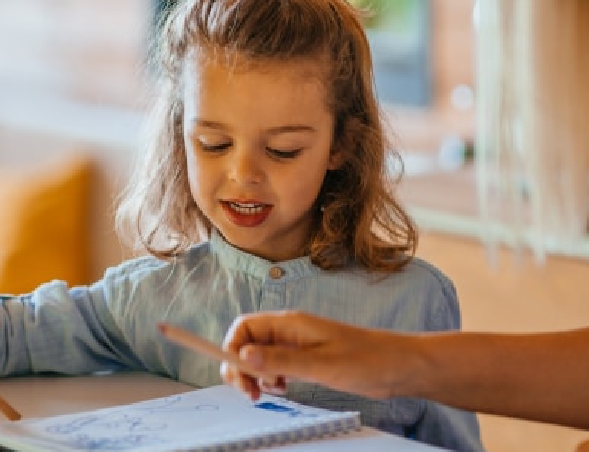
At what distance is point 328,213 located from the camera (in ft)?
5.19

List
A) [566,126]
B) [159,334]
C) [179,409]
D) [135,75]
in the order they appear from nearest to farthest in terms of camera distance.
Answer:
[566,126]
[179,409]
[159,334]
[135,75]

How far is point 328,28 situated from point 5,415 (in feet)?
1.83

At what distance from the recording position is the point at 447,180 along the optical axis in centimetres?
261

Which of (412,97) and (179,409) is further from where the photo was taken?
(412,97)

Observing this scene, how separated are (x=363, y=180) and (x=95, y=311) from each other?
34 cm

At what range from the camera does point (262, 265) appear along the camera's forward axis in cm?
155

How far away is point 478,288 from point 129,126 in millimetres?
1229

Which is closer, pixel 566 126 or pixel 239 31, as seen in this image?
pixel 566 126

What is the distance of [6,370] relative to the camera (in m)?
1.47

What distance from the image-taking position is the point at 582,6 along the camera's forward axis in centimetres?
96

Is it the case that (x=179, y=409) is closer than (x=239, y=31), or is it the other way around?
(x=179, y=409)

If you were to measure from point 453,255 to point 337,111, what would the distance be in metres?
0.89

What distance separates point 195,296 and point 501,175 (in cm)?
60

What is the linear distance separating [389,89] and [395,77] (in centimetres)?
4

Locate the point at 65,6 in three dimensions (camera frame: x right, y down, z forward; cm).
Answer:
(-63, -60, 387)

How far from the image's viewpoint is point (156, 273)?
5.16 ft

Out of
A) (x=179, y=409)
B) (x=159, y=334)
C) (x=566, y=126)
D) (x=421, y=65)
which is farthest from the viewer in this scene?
(x=421, y=65)

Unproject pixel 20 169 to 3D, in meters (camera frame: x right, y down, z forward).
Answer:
(-0.67, -0.14, 3.45)

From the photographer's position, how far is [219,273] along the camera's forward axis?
5.15ft

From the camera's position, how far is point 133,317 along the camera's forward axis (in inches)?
60.2

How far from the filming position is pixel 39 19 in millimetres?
3975

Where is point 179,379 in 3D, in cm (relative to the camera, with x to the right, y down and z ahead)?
(-12, 16, 151)
